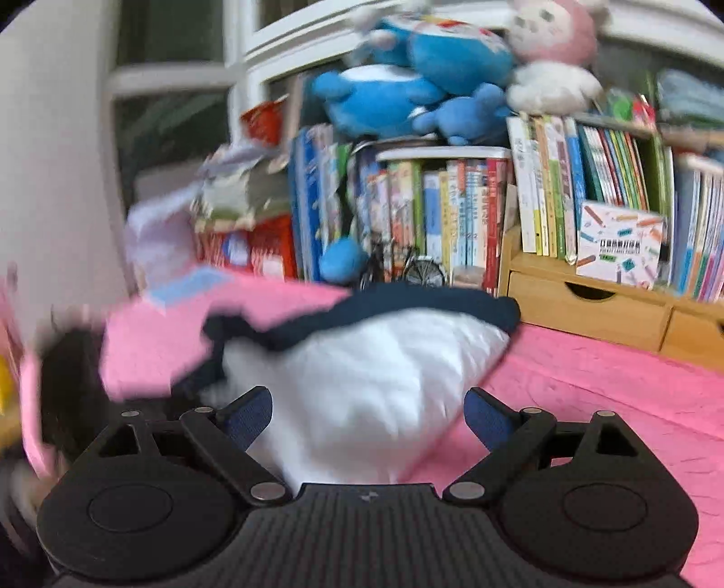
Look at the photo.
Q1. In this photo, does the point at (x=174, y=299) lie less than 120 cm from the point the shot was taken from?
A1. Yes.

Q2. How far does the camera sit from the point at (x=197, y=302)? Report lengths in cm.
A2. 60.3

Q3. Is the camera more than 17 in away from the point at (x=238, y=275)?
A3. Yes.

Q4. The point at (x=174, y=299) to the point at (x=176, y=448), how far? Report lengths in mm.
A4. 671

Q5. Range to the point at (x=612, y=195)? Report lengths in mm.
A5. 366

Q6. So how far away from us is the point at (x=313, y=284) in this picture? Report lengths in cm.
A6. 61.6

